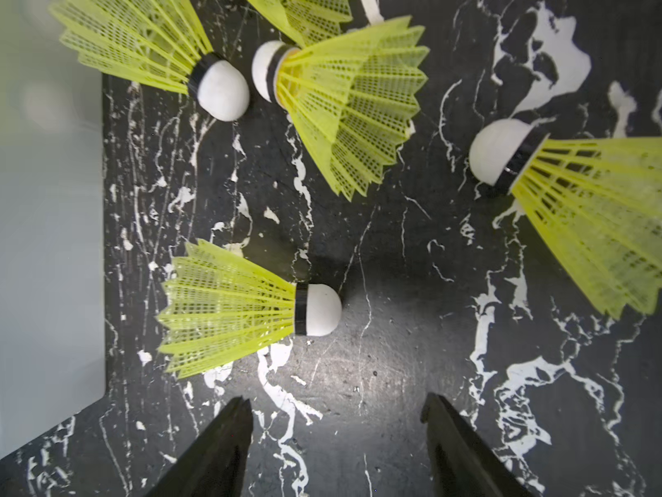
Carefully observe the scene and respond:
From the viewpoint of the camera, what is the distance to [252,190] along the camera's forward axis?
168 mm

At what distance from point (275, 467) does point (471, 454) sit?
0.160m

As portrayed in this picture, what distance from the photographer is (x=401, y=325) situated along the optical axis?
15.3cm

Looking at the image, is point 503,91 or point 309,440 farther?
point 309,440

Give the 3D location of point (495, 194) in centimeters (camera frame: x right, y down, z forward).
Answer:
(8.2, -2.5, 13.6)

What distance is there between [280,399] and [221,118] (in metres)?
0.159

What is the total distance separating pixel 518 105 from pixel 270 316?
0.152 metres

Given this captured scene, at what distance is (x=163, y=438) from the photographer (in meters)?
0.203

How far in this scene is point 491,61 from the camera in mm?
131

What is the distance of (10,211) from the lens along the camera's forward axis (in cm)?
15.2

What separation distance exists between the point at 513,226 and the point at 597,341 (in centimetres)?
6.5

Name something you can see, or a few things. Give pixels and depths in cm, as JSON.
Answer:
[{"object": "lone shuttlecock", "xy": [232, 307], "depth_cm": 13.5}]

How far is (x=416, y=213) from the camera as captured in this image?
14.6 cm

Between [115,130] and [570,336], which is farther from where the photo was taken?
[115,130]

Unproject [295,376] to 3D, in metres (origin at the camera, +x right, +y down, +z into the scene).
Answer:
(-0.022, 0.074, 0.172)

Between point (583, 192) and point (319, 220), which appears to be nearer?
point (583, 192)

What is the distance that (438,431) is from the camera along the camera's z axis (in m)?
0.090

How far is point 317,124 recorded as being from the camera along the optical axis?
0.106 m
